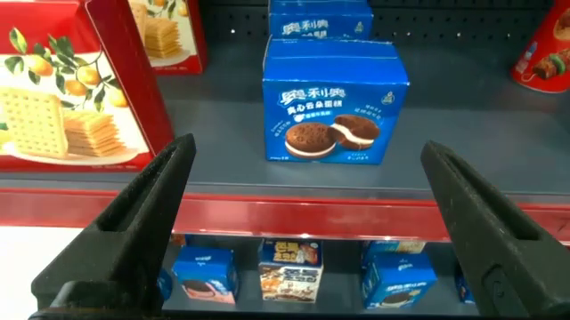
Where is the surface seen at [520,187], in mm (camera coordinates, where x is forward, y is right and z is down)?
(268, 217, 23)

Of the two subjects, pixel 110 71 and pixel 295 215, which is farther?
pixel 295 215

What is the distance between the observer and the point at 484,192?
9.6 cm

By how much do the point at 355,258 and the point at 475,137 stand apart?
42.0 cm

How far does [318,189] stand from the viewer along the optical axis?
0.870 ft

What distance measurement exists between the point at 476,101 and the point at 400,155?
147mm

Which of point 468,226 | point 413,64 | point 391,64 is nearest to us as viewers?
point 468,226

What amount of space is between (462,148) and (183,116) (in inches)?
11.98

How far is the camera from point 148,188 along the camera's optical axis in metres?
0.10

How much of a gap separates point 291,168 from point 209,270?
0.31 m

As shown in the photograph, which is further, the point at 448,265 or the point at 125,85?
the point at 448,265

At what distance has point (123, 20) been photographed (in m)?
0.21

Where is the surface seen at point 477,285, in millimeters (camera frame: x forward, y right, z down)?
(89, 59, 38)

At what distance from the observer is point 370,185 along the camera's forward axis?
0.879 feet

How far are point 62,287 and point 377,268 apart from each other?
20.22 inches

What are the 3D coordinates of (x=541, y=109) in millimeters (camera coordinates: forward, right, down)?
(346, 305, -62)

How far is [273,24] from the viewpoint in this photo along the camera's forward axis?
320mm

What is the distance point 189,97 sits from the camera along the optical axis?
0.36m

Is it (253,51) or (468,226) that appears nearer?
(468,226)

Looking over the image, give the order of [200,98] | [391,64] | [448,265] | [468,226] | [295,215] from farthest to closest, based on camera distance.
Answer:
[448,265] > [200,98] > [295,215] > [391,64] > [468,226]

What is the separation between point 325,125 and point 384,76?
6.1cm

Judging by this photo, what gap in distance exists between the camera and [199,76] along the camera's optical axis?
39.2 cm

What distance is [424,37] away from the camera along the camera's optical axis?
1.473 ft
